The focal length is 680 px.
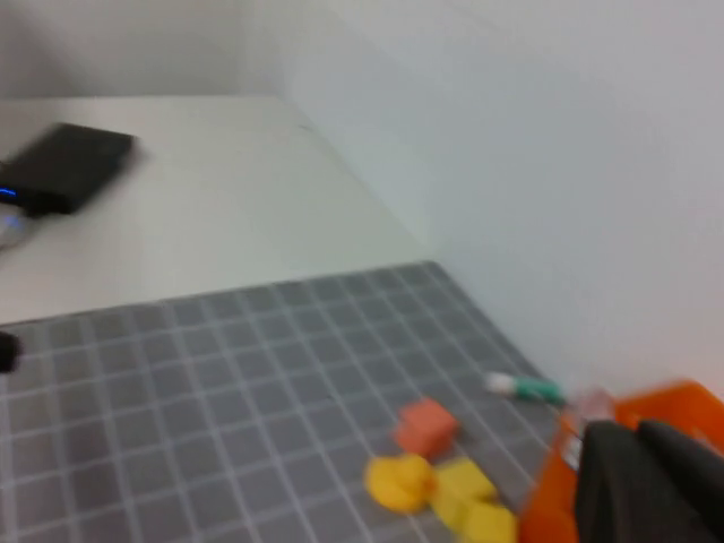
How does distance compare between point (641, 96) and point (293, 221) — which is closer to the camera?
point (641, 96)

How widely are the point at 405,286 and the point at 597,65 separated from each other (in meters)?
0.332

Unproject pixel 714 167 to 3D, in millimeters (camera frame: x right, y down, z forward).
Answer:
(257, -86, 502)

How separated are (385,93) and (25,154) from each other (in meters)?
0.465

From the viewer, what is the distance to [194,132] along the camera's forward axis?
1.080m

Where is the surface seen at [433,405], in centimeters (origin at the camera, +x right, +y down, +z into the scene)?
(6.6, 10.5, 60.7)

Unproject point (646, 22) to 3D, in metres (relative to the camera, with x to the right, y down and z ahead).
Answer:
(0.223, -0.206, 0.538)

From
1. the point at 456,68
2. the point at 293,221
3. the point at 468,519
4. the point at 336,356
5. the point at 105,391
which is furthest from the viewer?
the point at 293,221

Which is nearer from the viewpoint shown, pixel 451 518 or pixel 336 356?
pixel 451 518

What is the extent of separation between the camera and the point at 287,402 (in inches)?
25.13

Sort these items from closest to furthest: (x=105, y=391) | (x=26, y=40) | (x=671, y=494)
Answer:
(x=671, y=494)
(x=105, y=391)
(x=26, y=40)

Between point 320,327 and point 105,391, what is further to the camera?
point 320,327

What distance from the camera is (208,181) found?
3.143 ft

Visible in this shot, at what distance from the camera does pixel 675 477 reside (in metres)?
0.095

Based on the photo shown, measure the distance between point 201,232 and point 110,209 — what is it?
12.0 centimetres

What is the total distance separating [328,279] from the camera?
80.7 centimetres

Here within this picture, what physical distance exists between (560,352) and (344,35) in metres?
0.575

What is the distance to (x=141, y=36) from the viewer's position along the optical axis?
3.800ft

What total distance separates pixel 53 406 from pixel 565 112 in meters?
0.521

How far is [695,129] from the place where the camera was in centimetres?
51.2

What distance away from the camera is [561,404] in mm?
673

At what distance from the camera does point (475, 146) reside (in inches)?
29.75

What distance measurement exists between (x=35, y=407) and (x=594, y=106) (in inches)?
21.42
